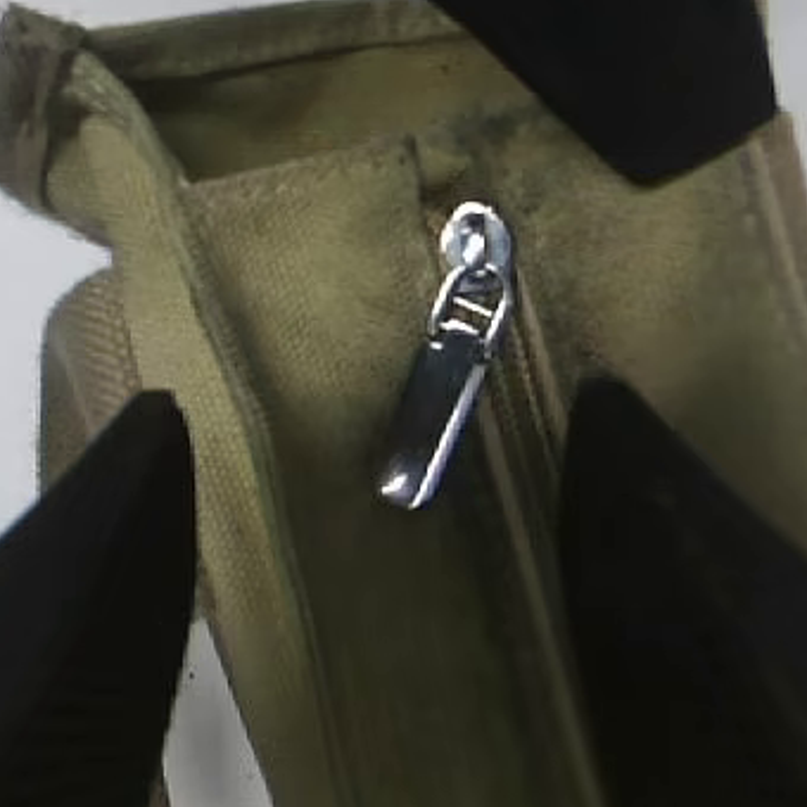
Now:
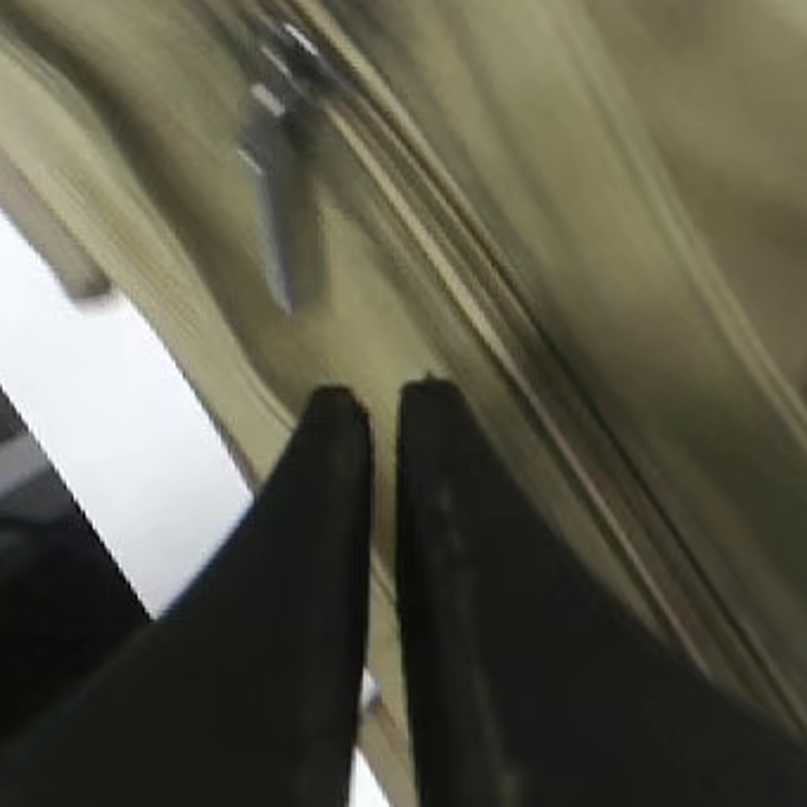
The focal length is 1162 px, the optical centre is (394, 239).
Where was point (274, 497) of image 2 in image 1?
on the gripper
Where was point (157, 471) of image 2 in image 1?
out of view
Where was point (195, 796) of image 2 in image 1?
on the gripper
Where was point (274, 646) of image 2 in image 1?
on the gripper
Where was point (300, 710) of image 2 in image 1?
on the gripper
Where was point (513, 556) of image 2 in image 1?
on the gripper
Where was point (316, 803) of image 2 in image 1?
on the gripper
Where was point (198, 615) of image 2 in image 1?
on the gripper
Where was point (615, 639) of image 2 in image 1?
on the gripper
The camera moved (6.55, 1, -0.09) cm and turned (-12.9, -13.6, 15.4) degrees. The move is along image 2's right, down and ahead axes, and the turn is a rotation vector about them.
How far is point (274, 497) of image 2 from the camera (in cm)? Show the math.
In image 1: it moves with the camera, so can't triangulate
Depth: about 9.3 cm
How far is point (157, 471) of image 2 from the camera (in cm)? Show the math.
In image 1: out of view, so can't triangulate
Depth: about 37.2 cm
